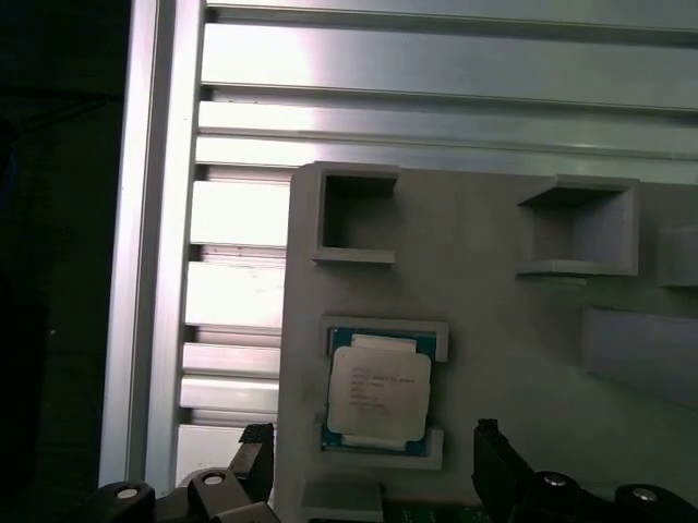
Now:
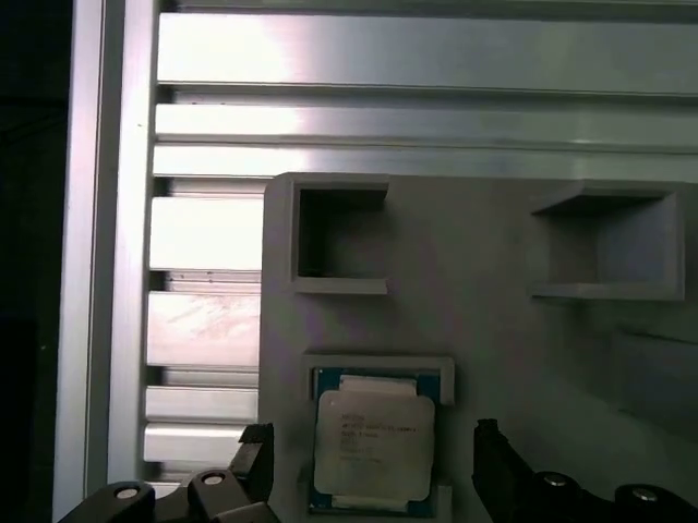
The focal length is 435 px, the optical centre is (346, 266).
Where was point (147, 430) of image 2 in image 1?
[184, 381]
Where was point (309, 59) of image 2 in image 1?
[334, 67]
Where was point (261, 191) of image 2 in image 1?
[288, 179]
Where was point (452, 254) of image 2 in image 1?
[449, 236]
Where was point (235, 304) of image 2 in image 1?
[262, 274]
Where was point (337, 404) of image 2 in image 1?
[349, 358]
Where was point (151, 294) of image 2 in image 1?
[190, 264]
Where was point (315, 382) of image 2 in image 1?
[331, 340]
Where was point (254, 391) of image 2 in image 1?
[277, 350]
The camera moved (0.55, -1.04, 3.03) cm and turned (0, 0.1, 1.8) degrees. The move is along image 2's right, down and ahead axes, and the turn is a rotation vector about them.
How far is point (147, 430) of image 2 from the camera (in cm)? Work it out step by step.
In image 1: (184, 381)
Lens distortion: small
With the camera's turn undone = (184, 381) rotated by (0, -0.1, -1.8) degrees = (187, 386)
Shift in y = 386 - 430 = -44 px
Pixels from centre = 386 - 266 = 120 px
Depth = (focal length * move down - pixels from centre * move ahead) / shift = (435 * (-1.04) - 120 * 3.03) / (-44) = (-452.4 - 363.6) / (-44) = -816 / (-44) = 18.5 cm
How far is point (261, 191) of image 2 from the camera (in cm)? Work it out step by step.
In image 1: (288, 179)
Lens distortion: small
With the camera's turn undone = (288, 179) rotated by (0, -0.1, -1.8) degrees = (285, 181)
Shift in x = 285 - 261 = 24 px
Pixels from centre = 285 - 346 = -61 px
Depth = (focal length * move right - pixels from centre * move ahead) / shift = (435 * 0.55 - (-61) * 3.03) / 24 = (239.25 - (-184.83)) / 24 = 424.08 / 24 = 17.7 cm
